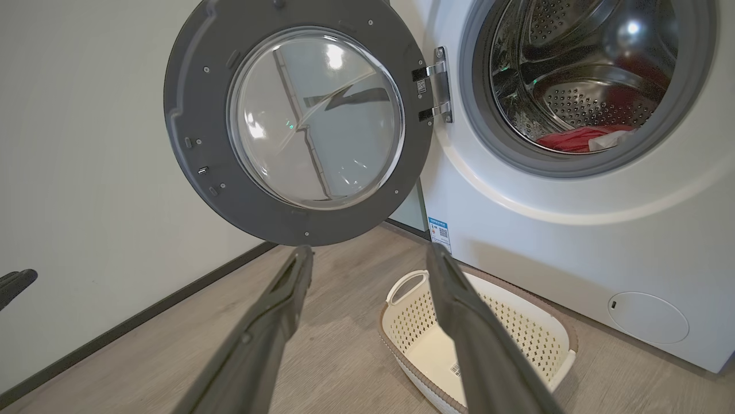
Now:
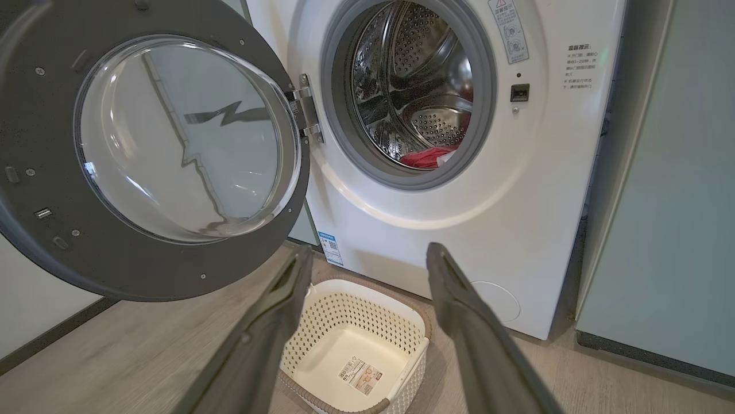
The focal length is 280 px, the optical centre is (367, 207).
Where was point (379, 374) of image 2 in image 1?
hidden
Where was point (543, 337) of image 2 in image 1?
[713, 369]
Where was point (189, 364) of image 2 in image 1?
[305, 326]
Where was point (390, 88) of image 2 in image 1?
[521, 60]
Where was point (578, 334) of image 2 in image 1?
out of view
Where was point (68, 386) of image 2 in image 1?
[206, 328]
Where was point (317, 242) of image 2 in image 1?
[424, 228]
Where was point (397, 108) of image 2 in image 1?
[527, 82]
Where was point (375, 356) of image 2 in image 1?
hidden
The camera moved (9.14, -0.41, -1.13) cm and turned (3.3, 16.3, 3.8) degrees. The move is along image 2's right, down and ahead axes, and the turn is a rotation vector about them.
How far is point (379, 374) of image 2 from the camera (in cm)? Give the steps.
Match in image 1: hidden, so can't triangulate
Depth ≈ 56.5 cm
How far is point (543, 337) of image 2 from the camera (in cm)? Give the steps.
Match in image 1: (713, 369)
Lens distortion: too large to triangulate
Depth ≈ 55.1 cm
